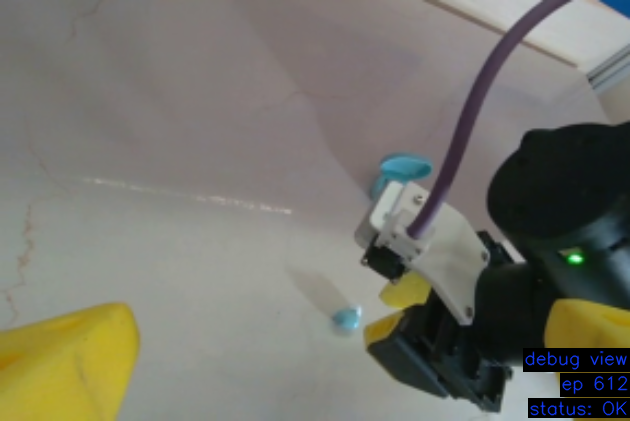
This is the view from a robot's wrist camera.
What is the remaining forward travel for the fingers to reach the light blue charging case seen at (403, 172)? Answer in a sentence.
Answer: Measured along the approach axis, the fingertips are short of the light blue charging case seen at (403, 172) by 33.4 cm.
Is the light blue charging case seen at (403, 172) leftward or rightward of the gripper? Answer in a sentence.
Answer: In this image, the light blue charging case seen at (403, 172) sits on the gripper's right.
